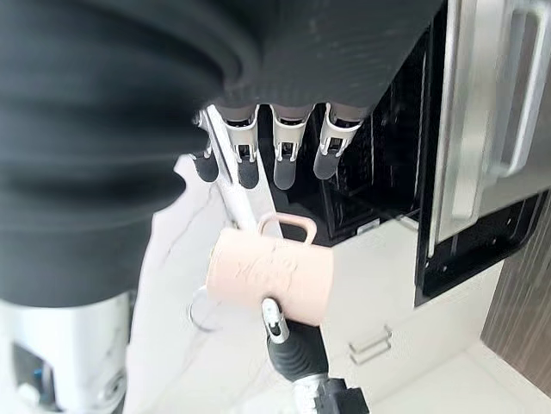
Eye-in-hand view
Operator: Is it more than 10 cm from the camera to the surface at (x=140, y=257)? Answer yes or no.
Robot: no
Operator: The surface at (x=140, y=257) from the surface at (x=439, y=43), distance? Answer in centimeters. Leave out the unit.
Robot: 29.6
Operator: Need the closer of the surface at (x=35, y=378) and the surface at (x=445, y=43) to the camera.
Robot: surface at (x=35, y=378)
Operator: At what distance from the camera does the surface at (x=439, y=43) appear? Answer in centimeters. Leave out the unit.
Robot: 23.3
